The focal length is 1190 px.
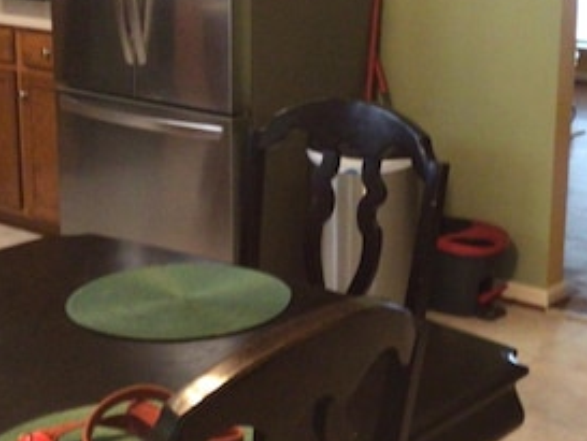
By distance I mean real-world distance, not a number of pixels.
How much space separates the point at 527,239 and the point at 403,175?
0.54m

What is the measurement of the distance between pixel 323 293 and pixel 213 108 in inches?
76.8

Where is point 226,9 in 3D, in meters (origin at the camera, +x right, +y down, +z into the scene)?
(-0.21, -0.67, 3.74)

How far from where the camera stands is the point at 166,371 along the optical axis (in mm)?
1675

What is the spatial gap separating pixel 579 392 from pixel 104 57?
2.00m

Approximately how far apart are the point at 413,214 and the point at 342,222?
26cm

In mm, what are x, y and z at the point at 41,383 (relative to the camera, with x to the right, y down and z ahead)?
(-337, 219, 1638)

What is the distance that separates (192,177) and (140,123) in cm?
28

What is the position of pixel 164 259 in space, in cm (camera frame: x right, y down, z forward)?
(-23, 7, 216)

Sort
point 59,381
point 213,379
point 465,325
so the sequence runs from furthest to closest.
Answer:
1. point 465,325
2. point 59,381
3. point 213,379

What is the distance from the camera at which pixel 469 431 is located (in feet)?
5.45

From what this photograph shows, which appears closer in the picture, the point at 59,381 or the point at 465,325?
the point at 59,381

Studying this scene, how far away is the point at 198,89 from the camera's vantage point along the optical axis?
3.91m

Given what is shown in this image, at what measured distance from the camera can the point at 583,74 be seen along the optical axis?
8.92 meters

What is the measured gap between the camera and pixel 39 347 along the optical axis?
176 centimetres

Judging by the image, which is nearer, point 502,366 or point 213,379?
point 213,379

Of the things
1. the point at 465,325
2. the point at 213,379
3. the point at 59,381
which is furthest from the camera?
the point at 465,325

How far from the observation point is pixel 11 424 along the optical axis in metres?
1.52

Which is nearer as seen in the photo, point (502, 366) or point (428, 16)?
point (502, 366)

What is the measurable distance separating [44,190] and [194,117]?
3.69 feet

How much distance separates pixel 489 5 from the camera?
398 cm

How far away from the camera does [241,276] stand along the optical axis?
2.06m

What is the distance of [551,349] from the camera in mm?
3719
